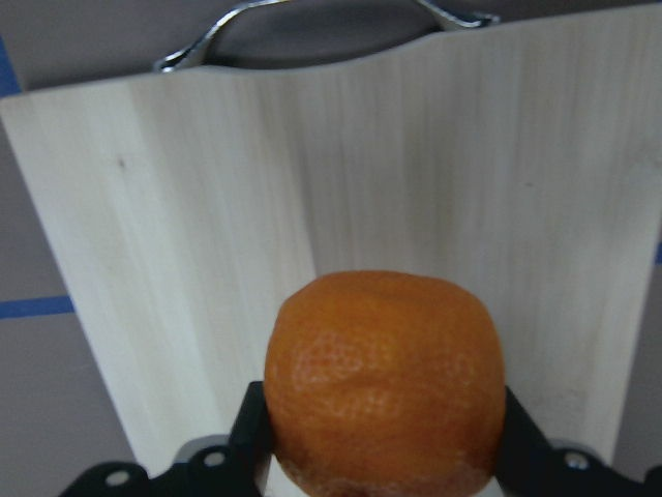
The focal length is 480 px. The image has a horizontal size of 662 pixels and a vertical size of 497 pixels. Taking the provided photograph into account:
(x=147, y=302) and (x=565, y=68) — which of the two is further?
(x=147, y=302)

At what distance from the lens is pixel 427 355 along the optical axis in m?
0.120

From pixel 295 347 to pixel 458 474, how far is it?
0.169 ft

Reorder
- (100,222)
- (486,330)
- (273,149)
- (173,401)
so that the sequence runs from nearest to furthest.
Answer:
1. (486,330)
2. (273,149)
3. (100,222)
4. (173,401)

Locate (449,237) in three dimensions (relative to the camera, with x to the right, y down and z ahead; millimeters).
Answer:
(45, -5, 185)

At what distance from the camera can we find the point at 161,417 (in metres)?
0.251

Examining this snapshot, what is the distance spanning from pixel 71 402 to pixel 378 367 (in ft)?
0.734

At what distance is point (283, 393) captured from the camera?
0.126 meters

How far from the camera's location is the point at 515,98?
0.524ft

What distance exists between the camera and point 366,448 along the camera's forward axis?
117 mm

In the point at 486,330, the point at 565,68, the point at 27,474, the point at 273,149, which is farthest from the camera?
the point at 27,474

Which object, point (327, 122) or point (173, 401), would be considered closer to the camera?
point (327, 122)

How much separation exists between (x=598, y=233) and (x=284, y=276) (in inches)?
4.82

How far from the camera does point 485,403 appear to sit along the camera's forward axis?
12.2cm

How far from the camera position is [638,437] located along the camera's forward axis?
23.8 centimetres

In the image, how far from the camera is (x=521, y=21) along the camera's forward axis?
6.24 inches

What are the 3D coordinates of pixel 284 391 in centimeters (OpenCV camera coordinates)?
(-1.3, 3.7, 12.6)

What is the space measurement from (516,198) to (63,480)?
0.315 m

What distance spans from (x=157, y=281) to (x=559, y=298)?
6.63 inches

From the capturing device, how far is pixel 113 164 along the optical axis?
0.616ft

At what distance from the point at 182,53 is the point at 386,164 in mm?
83

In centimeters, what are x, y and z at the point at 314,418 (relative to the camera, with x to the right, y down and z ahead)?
(-0.5, 4.2, 12.0)

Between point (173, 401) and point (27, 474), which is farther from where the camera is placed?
point (27, 474)
